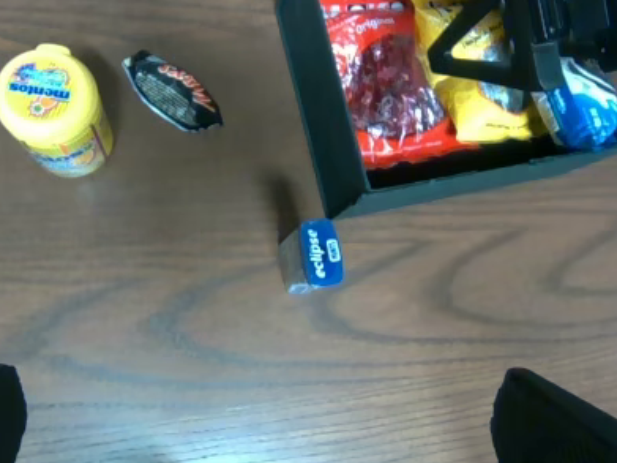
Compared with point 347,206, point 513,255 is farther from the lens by 7.3 centimetres.
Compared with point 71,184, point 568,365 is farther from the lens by 6.5 centimetres.
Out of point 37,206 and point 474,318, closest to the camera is point 37,206.
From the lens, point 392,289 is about 39.1 centimetres away.
